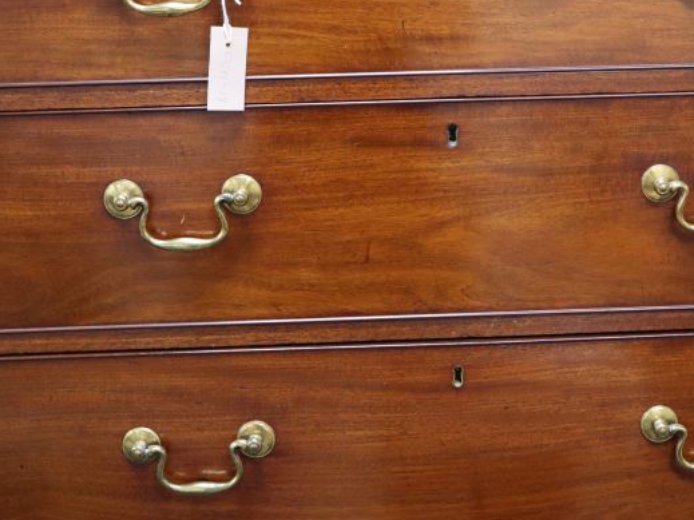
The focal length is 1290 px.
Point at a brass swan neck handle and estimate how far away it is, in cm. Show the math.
Location: (223, 203)
Edge pixels: (107, 213), (258, 206)
Size in pixels = sqrt((258 - 107)^2 + (213 - 206)^2) = 151 px
Physical size ≈ 13.5 cm
Depth = focal length * physical size / size in pixels = 1290 * 13.5 / 151 = 115.3 cm
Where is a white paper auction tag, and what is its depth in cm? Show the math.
Location: (226, 68)
Edge pixels: (226, 108), (227, 30)
Size in pixels = sqrt((227 - 226)^2 + (108 - 30)^2) = 78 px
Physical size ≈ 7.0 cm
Depth = focal length * physical size / size in pixels = 1290 * 7.0 / 78 = 115.8 cm
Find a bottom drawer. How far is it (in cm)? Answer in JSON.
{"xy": [449, 445], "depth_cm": 121.9}
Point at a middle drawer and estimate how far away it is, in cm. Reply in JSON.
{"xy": [441, 209], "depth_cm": 117.8}
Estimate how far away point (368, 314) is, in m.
1.196
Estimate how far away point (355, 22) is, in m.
1.146
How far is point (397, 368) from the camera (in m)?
1.206
